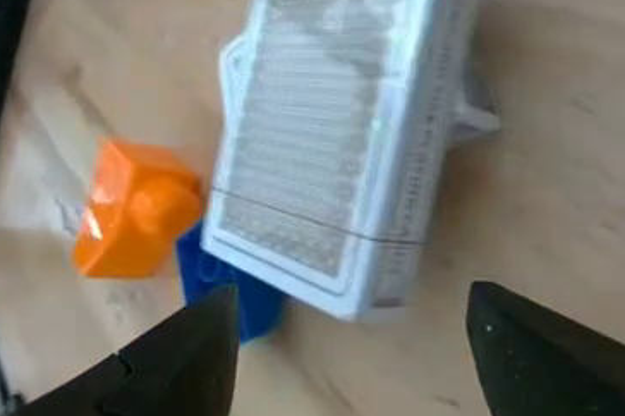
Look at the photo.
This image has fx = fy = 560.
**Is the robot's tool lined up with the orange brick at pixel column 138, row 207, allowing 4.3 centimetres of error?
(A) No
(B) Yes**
(A)

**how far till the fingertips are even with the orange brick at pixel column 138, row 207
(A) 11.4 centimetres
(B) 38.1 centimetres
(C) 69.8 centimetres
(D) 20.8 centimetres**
(A)

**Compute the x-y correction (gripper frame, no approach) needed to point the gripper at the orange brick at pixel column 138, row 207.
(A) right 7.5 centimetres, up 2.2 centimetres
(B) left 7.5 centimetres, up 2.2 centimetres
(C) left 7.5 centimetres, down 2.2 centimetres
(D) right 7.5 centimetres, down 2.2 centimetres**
(C)

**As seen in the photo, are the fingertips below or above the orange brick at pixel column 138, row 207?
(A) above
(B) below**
(B)

